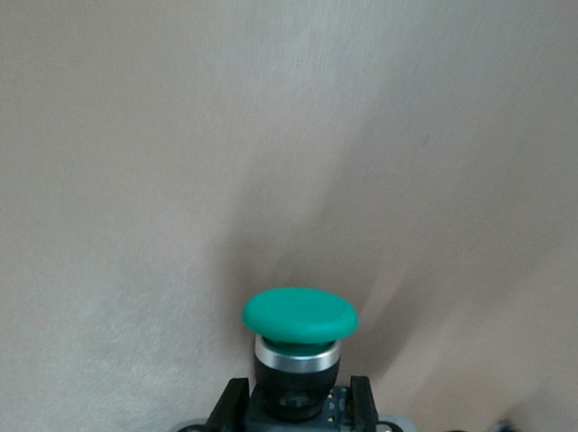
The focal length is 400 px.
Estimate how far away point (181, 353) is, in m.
0.163
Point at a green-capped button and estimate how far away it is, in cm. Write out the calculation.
Pixel: (293, 316)
Edge pixels: (242, 315), (356, 315)
Apparent size = 356 − 242 = 114 px
Physical size ≈ 3.9 cm
Distance from the camera = focal length × physical size / apparent size = 400 × 3.9 / 114 = 13.7 cm
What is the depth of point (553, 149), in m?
0.157
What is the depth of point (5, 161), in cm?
14.6
